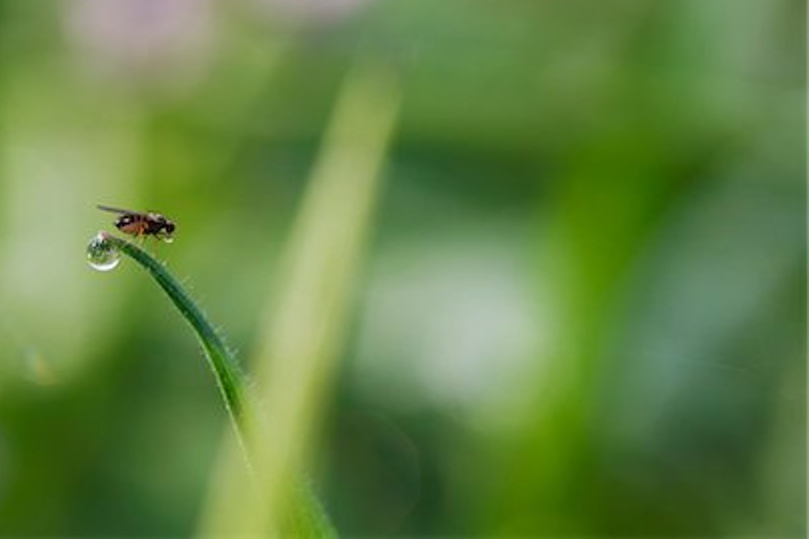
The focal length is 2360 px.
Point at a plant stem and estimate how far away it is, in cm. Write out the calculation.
Pixel: (199, 325)
Opposite edges: (107, 233), (241, 433)
Size in the image = √((241 - 107)² + (433 - 233)²) = 241 px
True size ≈ 1.2 cm
Distance = focal length × true size / size in the image = 2360 × 1.2 / 241 = 11.8 cm
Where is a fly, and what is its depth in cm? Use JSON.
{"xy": [143, 223], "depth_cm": 16.3}
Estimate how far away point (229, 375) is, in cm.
11.7
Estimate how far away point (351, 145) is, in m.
0.212
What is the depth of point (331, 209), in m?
0.197
